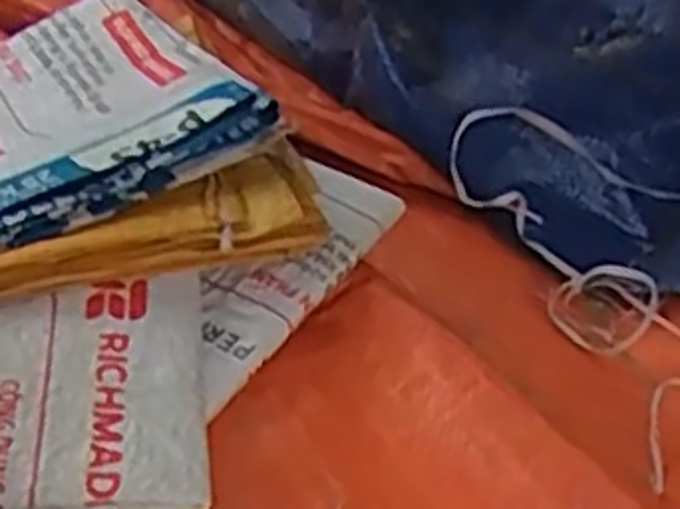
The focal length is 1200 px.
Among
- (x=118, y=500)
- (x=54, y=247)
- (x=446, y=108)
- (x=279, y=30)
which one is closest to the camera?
(x=118, y=500)

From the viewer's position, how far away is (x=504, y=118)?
2.871ft

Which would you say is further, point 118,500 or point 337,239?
point 337,239

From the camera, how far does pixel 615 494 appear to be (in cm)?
65.9

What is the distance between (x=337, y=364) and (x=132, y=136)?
0.649 feet

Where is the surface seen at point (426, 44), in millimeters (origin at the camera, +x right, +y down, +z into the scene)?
(68, -166, 945)

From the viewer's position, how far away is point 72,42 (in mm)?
918

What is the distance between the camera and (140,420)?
2.222ft

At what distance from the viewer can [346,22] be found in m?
0.98

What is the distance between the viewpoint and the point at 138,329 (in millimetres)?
728

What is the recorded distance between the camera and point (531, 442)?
695 mm

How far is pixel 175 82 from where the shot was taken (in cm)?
84.5

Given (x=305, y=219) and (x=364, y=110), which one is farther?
(x=364, y=110)

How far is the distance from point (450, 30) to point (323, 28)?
0.11 metres

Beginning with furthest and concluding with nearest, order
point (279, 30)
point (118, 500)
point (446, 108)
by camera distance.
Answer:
point (279, 30) > point (446, 108) > point (118, 500)

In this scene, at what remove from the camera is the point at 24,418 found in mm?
665

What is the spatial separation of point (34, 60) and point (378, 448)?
40.7 cm

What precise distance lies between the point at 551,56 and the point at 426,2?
0.371 feet

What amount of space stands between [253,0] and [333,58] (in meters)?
0.11

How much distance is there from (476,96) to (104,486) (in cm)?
42.9

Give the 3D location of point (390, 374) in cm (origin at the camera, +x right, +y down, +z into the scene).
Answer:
(3.1, 7.5, 74.7)

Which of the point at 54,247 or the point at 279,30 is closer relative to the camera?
the point at 54,247

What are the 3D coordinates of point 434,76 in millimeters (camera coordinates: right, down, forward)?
(73, -138, 931)
